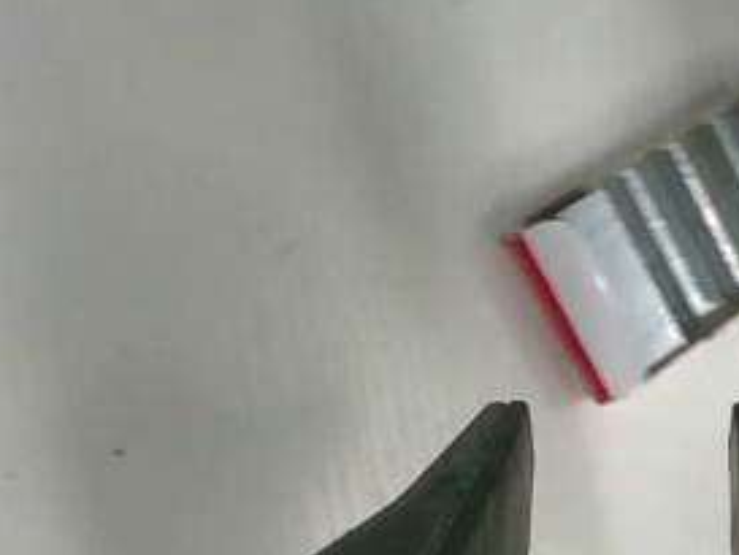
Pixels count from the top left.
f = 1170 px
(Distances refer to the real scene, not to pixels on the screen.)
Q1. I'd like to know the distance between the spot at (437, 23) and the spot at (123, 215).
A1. 7 centimetres

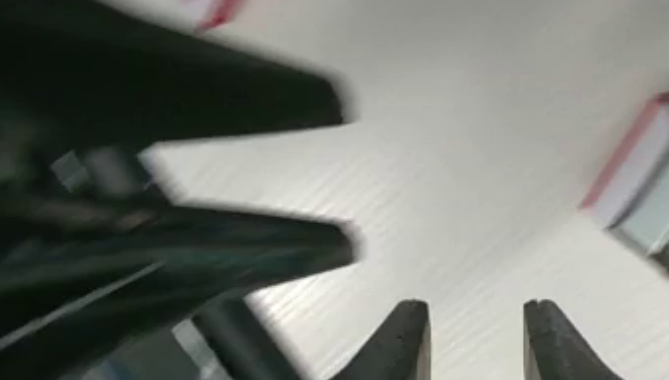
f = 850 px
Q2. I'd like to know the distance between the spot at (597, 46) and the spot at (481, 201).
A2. 6 centimetres

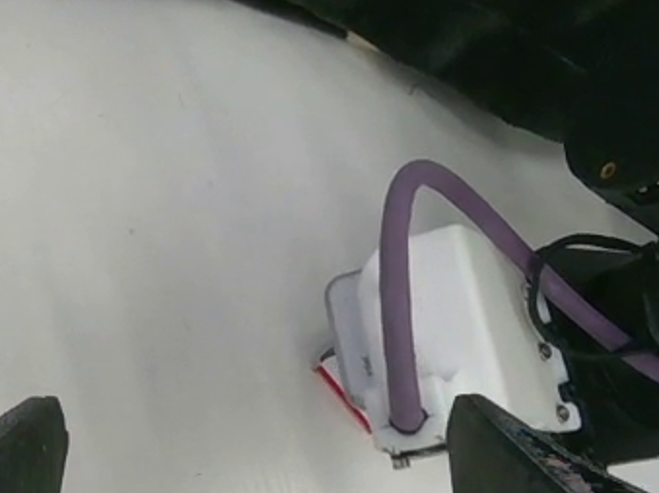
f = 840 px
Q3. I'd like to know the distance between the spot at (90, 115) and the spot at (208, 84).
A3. 6 centimetres

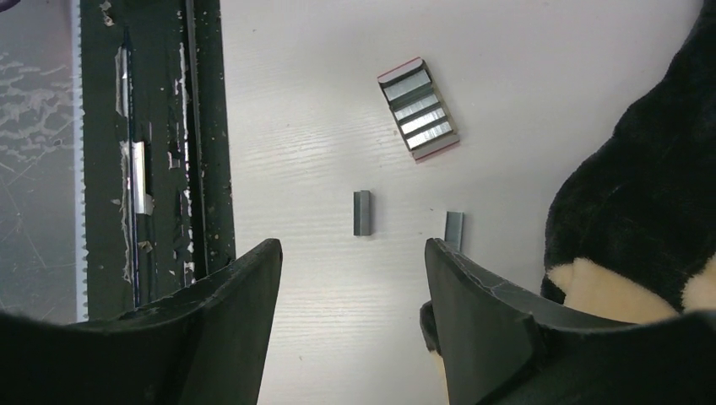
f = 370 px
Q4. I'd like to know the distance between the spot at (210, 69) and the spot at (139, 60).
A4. 8 centimetres

